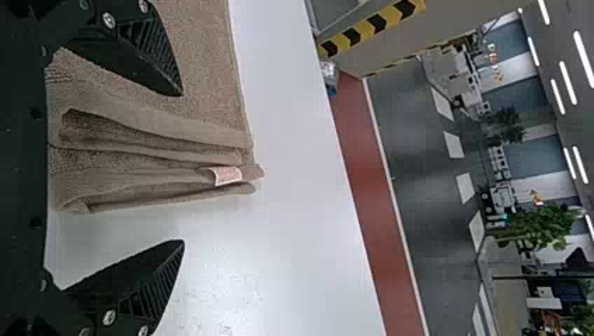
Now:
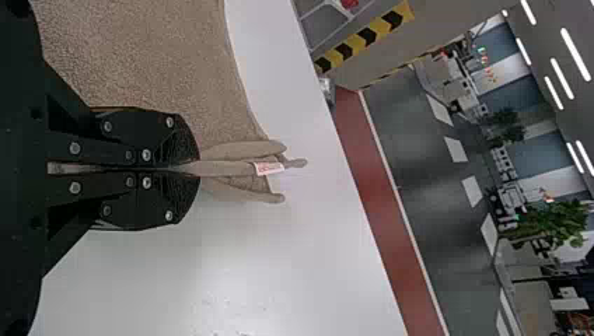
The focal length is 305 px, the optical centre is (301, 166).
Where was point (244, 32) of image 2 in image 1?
[250, 20]
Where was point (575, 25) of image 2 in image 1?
[587, 29]
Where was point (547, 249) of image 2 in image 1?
[530, 250]
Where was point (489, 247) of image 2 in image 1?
[475, 243]
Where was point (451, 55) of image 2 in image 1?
[460, 49]
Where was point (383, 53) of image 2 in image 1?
[391, 42]
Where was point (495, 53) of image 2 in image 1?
[504, 51]
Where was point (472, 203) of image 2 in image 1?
[464, 200]
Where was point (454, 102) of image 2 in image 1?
[458, 98]
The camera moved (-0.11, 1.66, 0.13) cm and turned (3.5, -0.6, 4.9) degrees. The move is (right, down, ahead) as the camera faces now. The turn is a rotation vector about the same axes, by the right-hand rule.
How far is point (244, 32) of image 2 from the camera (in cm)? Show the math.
Match in image 1: (250, 20)
Lens distortion: small
With the camera's turn undone = (250, 20) rotated by (-3.5, 0.6, -4.9) degrees = (243, 47)
Shift in y = 47 - 32 = 15 px
Pixels from centre = 47 - 166 = -119 px
Depth = (focal length * move down - pixels from centre * move ahead) / shift = (305 * 1.66 - (-119) * 0.13) / 15 = (506.3 - (-15.47)) / 15 = 521.77 / 15 = 34.8 cm
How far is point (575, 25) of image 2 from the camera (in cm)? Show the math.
Match in image 1: (587, 29)
Lens distortion: small
With the camera's turn undone = (587, 29) rotated by (-3.5, 0.6, -4.9) degrees = (573, 26)
Shift in x = 573 - 575 = -2 px, too small to triangulate
Depth ≈ 562.8 cm
